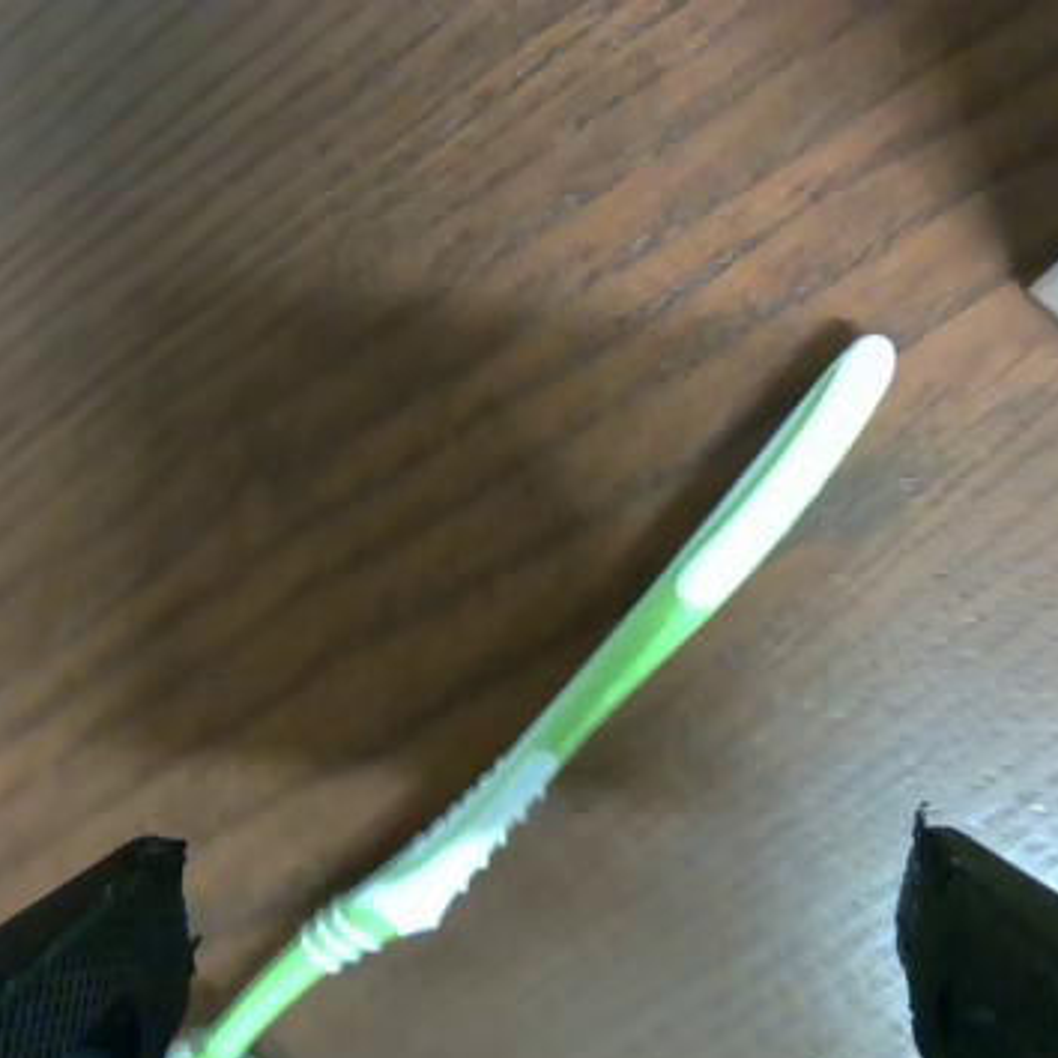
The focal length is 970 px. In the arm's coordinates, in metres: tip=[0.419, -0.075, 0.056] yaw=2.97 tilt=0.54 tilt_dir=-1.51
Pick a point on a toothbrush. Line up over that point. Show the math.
Toothbrush: at (393, 910)
Where the gripper would land: (574, 772)
Error right in the picture ≈ -0.029 m
Error up in the picture ≈ -0.021 m
Picture right, in the arm's axes = (cos(yaw), sin(yaw)) = (cos(2.97), sin(2.97)) = (-0.985, 0.171)
Picture up, in the arm's axes = (-sin(yaw), cos(yaw)) = (-0.171, -0.985)
Move = error right × picture right + error up × picture up = -0.029 × (-0.985, 0.171) + (-0.021) × (-0.171, -0.985) = (0.032, 0.016) m
Goal = tip + move = (0.419, -0.075) + (0.032, 0.016) = (0.451, -0.059) m
Length of the move = √(0.032² + 0.016²) = 0.036 m
Lined up to begin with (within 0.02 m)? 0.036 ≥ 0.02, so no
